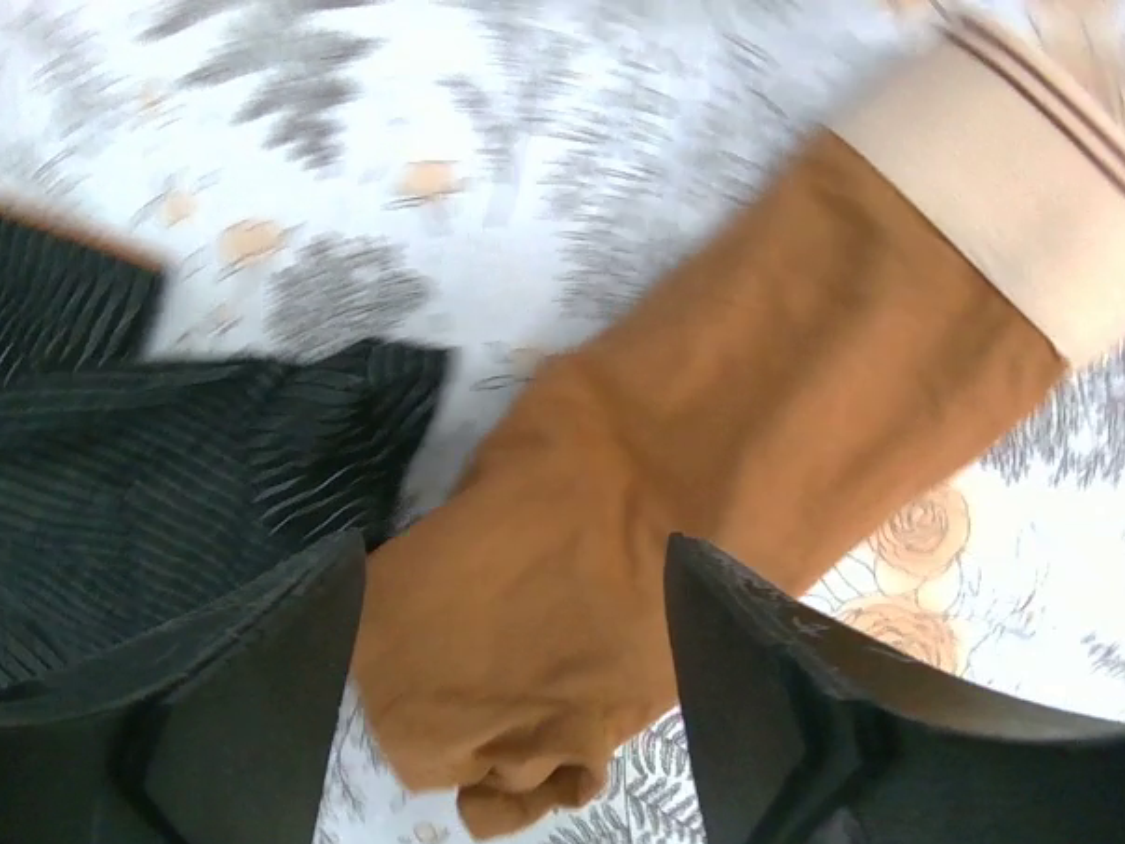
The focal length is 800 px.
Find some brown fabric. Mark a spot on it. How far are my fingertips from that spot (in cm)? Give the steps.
Where the fingertips would meet: at (506, 556), depth ≈ 14.9 cm
Brown fabric: at (824, 364), depth ≈ 19.7 cm
Ahead = object depth − fingertip depth = 19.7 − 14.9 = 4.8 cm
Right of the fingertips ≈ 7.8 cm
Down from the fingertips ≈ -4.1 cm
Distance = √(ahead² + right² + down²) = √(4.8² + 7.8² + (-4.1)²) = 10.0 cm
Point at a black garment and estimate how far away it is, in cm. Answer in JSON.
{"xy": [110, 483], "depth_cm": 24.0}
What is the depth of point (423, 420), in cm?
23.8
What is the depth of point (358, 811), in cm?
27.5
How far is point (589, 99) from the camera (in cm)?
21.6
